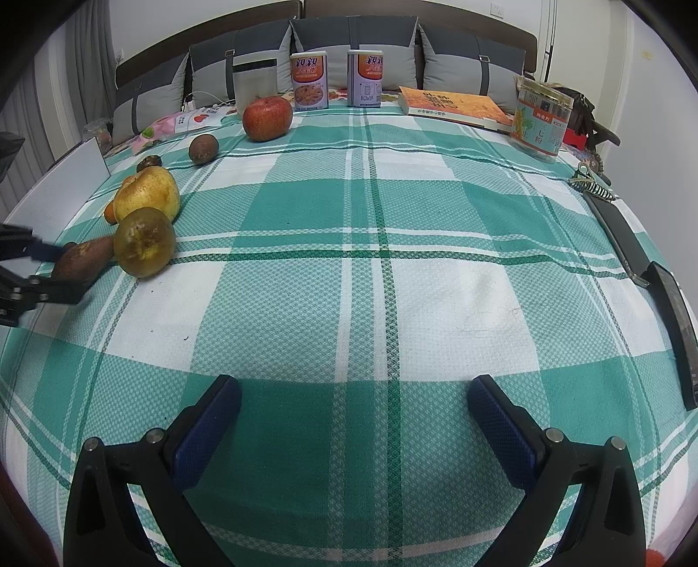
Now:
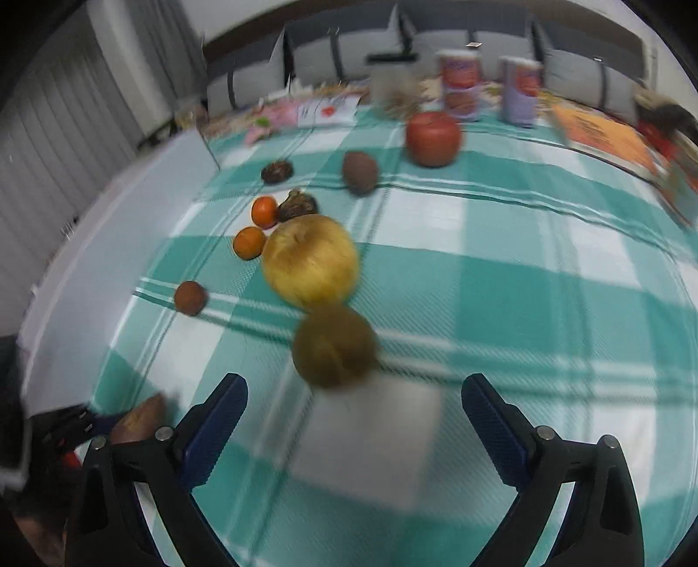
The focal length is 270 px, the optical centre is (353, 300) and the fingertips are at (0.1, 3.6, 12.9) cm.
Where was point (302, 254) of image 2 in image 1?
[134, 184]
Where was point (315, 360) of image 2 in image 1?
[125, 242]
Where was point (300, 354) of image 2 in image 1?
[118, 241]
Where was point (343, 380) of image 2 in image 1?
[145, 260]
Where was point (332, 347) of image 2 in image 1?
[136, 226]
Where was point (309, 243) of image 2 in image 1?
[140, 178]
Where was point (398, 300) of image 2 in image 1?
[204, 217]
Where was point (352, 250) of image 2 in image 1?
[169, 182]
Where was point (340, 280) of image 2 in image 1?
[156, 200]
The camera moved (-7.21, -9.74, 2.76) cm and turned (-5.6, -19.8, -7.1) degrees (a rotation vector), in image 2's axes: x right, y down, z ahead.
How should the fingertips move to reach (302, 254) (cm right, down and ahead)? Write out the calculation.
In image 1: (134, 184)
Lens distortion: too large to triangulate
Depth ≈ 15.5 cm
Right of the camera = (x − centre x) × depth / focal length = (302 − 353) × 15.5 / 270 = -2.9 cm
Down from the camera = (y − centre y) × depth / focal length = (254 − 300) × 15.5 / 270 = -2.6 cm
From the fingertips = (right, down, depth) − fingertips = (-2.9, -2.6, 15.5) − (0.1, 3.6, 12.9) = (-3.0, -6.2, 2.6) cm
Between the fingers? no
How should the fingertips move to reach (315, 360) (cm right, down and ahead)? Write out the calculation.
In image 1: (125, 242)
Lens distortion: too large to triangulate
Depth ≈ 12.9 cm
Right of the camera = (x − centre x) × depth / focal length = (315 − 353) × 12.9 / 270 = -1.8 cm
Down from the camera = (y − centre y) × depth / focal length = (360 − 300) × 12.9 / 270 = 2.9 cm
From the fingertips = (right, down, depth) − fingertips = (-1.8, 2.9, 12.9) − (0.1, 3.6, 12.9) = (-1.9, -0.7, 0.0) cm
Between the fingers? yes
